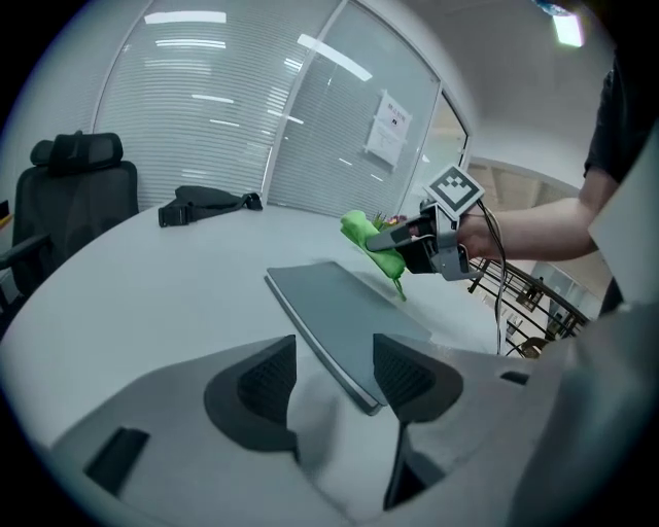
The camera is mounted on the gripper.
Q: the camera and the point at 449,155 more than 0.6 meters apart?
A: yes
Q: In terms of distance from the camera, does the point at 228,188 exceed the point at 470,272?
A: yes
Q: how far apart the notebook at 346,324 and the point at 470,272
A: approx. 0.184 meters
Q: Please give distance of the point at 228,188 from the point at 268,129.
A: approx. 0.361 meters
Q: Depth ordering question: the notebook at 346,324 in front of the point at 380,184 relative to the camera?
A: yes
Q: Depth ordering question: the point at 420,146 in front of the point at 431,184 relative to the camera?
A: no
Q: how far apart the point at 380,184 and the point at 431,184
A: approx. 1.024 meters
